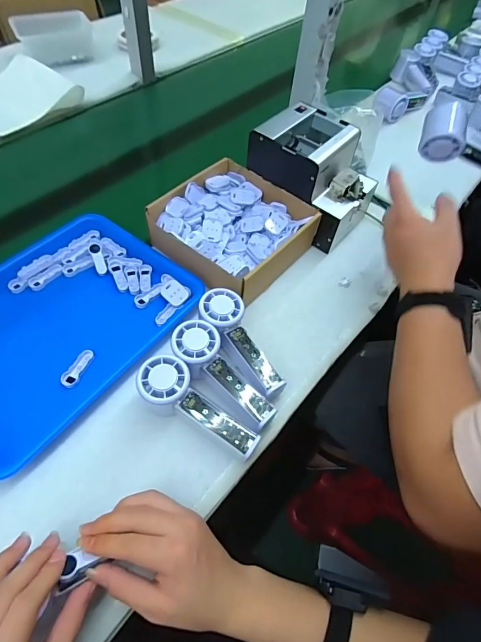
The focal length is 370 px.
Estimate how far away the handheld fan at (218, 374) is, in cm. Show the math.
Opposite edges: (180, 324), (260, 431)
True span: about 16.1 cm
Apparent span = sqrt((260 - 180)^2 + (431 - 324)^2) = 134 px
Depth = focal length * true span / apparent span = 370 * 16.1 / 134 = 44.5 cm
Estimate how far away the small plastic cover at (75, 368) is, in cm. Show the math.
Opposite edges: (93, 351), (63, 385)
True span: about 5.7 cm
Apparent span = sqrt((93 - 63)^2 + (385 - 351)^2) = 45 px
Depth = focal length * true span / apparent span = 370 * 5.7 / 45 = 46.9 cm
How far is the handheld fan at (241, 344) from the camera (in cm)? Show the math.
Opposite edges: (208, 290), (277, 393)
True span: about 15.9 cm
Apparent span = sqrt((277 - 208)^2 + (393 - 290)^2) = 124 px
Depth = focal length * true span / apparent span = 370 * 15.9 / 124 = 47.4 cm
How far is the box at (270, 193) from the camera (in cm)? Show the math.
Opposite edges: (176, 185), (289, 267)
True span: about 21.9 cm
Apparent span = sqrt((289 - 176)^2 + (267 - 185)^2) = 140 px
Depth = focal length * true span / apparent span = 370 * 21.9 / 140 = 57.9 cm
